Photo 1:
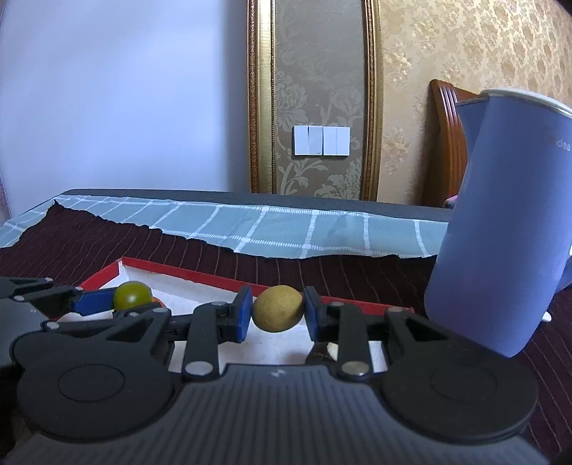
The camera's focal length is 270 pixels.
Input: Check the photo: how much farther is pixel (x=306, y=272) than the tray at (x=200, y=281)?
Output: 2.3 inches
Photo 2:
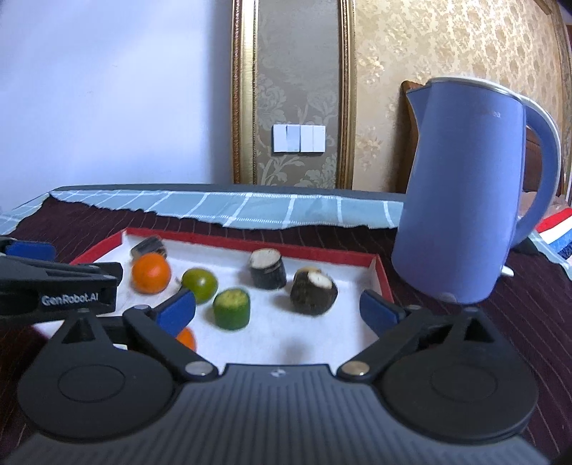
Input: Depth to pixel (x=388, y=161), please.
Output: 37.8 inches
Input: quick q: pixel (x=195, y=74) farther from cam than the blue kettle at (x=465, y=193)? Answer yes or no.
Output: yes
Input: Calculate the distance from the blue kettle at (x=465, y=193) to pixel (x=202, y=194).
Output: 19.0 inches
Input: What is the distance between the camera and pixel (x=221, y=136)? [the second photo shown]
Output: 34.4 inches
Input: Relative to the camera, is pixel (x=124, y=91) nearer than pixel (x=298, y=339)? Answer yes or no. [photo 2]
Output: no
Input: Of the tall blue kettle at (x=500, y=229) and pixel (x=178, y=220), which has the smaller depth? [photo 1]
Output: the tall blue kettle at (x=500, y=229)
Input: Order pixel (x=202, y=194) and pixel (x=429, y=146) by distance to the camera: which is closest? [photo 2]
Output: pixel (x=429, y=146)
